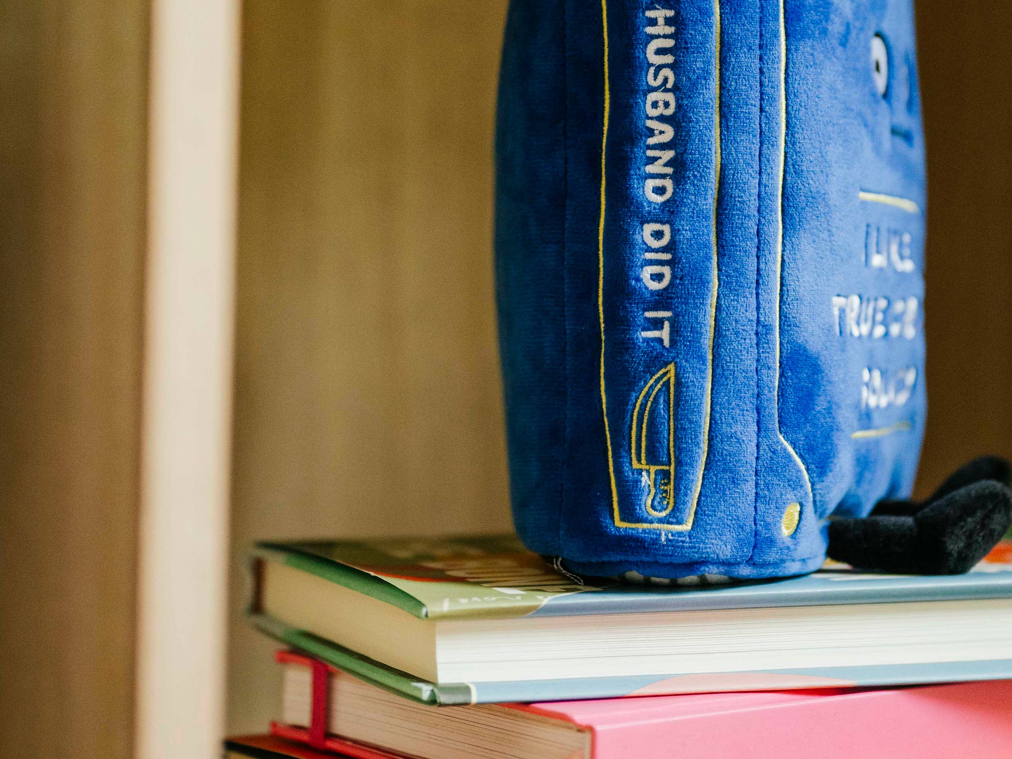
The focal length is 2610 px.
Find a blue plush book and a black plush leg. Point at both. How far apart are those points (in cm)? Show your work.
Blue plush book: pixel (713, 179), depth ≈ 59.1 cm
Black plush leg: pixel (931, 524), depth ≈ 62.6 cm
Difference in the image plane ≈ 9.8 cm
Depth difference = 62.6 − 59.1 = 3.5 cm
Total distance = √(difference in the image plane² + depth difference²) = √(9.8² + 3.5²) = 10.4 cm
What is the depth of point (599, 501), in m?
0.594
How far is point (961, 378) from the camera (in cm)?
82.2
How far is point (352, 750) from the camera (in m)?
0.627
